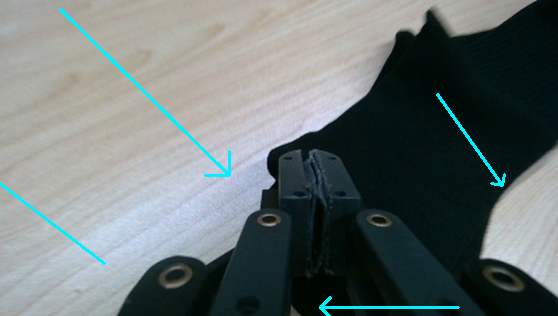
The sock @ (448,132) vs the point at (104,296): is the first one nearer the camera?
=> Nope
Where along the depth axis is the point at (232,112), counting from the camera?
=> Approx. 15.6 centimetres
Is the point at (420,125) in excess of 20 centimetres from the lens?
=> Nope
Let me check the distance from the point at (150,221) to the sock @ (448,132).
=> Approx. 15.0 centimetres
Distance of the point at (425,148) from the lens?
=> Approx. 13.7 centimetres
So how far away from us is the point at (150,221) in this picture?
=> Approx. 12.5 centimetres
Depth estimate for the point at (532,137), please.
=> Approx. 14.8 centimetres
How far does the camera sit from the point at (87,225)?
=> Approx. 12.2 centimetres
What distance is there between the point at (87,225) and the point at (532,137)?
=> Approx. 22.0 centimetres
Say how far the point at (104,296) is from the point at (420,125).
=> Approx. 16.1 centimetres
